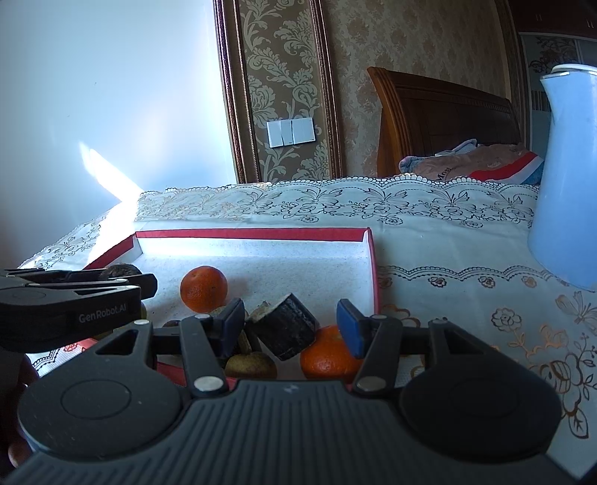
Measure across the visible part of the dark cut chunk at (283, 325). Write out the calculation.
True size: about 3.0 cm
Edges: (263, 344), (305, 306)
Size in pixels = sqrt((305 - 263)^2 + (344 - 306)^2) = 57 px
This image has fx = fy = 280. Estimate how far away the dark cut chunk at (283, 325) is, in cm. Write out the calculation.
Depth = focal length * true size / size in pixels = 280 * 3.0 / 57 = 14.7 cm
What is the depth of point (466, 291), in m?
0.212
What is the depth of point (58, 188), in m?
0.683
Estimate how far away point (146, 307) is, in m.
0.250
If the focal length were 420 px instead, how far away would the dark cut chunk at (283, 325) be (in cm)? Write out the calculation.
Depth = focal length * true size / size in pixels = 420 * 3.0 / 57 = 22.1 cm
